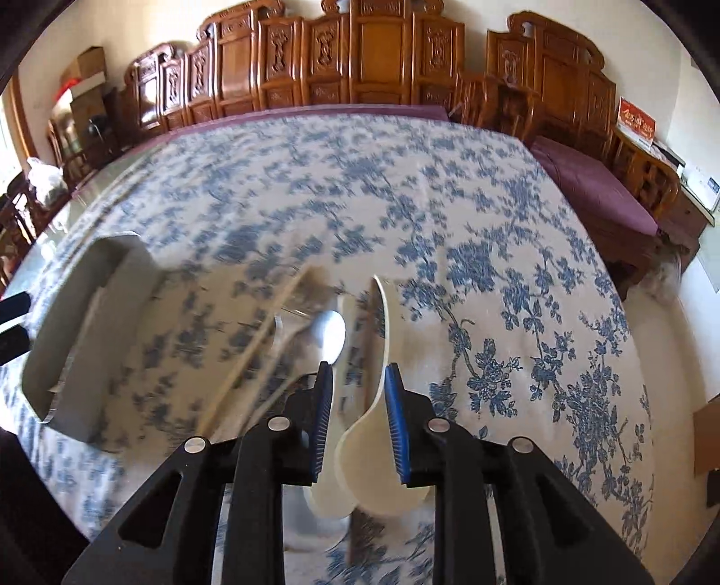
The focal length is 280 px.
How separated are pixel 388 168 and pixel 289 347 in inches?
11.05

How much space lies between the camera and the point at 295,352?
190 millimetres

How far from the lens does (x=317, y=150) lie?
0.40 m

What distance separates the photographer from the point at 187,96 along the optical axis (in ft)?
3.23

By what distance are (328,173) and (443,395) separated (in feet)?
1.01

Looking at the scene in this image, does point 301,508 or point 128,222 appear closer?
point 301,508

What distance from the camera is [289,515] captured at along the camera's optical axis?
0.12 m

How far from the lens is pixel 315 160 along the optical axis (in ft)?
1.22

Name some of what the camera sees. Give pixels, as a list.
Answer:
- white spoon (380, 432)
- tray (68, 342)

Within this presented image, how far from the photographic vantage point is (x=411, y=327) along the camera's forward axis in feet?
0.66

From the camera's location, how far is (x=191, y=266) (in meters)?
0.25

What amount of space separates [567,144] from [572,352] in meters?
1.29

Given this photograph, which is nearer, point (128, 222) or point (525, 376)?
point (525, 376)

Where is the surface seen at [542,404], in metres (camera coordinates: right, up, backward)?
(0.131, -0.072, -0.157)

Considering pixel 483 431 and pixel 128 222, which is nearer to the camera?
pixel 483 431

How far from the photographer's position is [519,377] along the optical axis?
0.17 m

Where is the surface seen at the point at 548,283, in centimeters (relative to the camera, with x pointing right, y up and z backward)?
(18.5, 1.9, -22.4)

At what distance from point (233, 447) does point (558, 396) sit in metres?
0.21
